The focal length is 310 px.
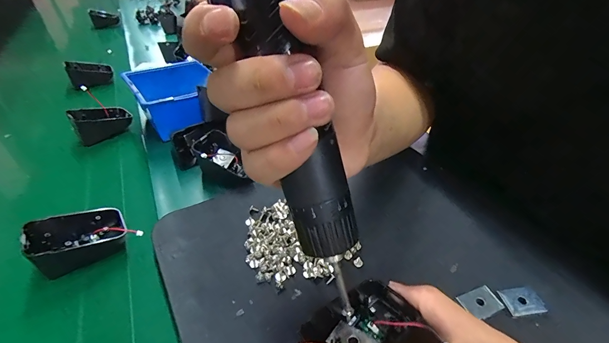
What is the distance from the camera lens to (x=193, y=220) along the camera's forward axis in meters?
0.29

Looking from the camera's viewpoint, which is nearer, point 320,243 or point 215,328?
point 320,243

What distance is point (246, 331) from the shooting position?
216mm

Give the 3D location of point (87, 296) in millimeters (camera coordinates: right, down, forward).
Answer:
(-182, 105, 261)

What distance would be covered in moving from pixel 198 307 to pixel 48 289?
13.5 cm

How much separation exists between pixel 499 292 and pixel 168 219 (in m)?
0.28

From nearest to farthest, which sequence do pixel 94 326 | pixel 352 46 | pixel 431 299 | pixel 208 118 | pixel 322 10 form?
1. pixel 322 10
2. pixel 352 46
3. pixel 431 299
4. pixel 94 326
5. pixel 208 118

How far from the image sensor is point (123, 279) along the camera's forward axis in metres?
0.27

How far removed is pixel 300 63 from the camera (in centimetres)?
13.1

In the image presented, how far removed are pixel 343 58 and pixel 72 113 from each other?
389mm

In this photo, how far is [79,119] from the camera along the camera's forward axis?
38.2 cm

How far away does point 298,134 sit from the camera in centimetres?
13.8

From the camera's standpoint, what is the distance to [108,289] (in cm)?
26.7

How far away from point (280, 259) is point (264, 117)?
15.4 centimetres

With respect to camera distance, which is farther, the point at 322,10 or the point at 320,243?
the point at 320,243

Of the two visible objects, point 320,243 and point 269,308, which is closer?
point 320,243

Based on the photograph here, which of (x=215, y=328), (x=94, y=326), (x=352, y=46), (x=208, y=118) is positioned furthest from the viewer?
(x=208, y=118)

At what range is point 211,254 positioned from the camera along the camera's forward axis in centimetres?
26.3

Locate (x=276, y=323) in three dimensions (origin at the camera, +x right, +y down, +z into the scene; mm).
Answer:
(-19, 107, 219)

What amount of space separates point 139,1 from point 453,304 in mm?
1296

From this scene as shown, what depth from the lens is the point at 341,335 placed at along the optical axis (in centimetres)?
19.2

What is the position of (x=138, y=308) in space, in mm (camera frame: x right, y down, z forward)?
(-140, 116, 263)

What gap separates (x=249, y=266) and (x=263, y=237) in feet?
0.10
